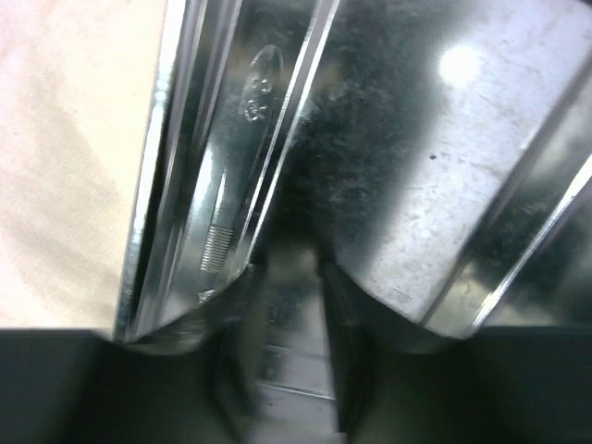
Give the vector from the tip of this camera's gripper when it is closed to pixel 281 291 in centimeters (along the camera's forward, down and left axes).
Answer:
(0.7, 1.2, 0.2)

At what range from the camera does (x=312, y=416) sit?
19.2 cm

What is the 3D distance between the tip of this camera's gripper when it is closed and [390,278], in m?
0.045

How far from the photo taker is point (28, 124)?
0.120 meters

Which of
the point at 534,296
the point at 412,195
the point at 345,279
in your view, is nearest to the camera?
the point at 345,279

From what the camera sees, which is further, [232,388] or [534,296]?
[534,296]

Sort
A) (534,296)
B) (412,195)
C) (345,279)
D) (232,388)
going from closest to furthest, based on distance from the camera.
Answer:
(232,388) < (345,279) < (412,195) < (534,296)

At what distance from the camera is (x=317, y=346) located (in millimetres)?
172

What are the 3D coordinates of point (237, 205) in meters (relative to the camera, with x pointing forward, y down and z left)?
(0.137, -0.006, 0.021)

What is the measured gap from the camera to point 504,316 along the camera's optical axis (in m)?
0.169

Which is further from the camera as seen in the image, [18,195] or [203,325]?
[18,195]

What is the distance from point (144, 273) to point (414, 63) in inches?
4.90

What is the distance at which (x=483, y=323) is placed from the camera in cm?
17.1

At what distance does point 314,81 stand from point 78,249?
0.110m

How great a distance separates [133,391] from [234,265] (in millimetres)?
113

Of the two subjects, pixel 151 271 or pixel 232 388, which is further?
pixel 151 271

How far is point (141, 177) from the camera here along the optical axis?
129 mm

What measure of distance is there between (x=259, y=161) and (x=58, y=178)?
2.83 inches

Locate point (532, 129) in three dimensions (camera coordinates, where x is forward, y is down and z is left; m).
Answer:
(0.131, -0.033, -0.087)

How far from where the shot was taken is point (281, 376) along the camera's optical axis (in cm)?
17.9

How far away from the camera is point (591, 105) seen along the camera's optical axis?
128 mm

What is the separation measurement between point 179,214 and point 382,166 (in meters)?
0.078

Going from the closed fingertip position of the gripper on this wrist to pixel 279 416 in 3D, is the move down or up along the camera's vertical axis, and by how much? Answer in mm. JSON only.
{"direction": "down", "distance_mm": 85}

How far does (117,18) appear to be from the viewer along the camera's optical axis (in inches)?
4.25

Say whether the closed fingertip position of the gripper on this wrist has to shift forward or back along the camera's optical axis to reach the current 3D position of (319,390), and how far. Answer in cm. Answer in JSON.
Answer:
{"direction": "forward", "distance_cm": 3.4}

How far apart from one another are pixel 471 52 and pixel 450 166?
0.128ft

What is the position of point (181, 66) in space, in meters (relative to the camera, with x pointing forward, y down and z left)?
(0.113, -0.048, 0.035)
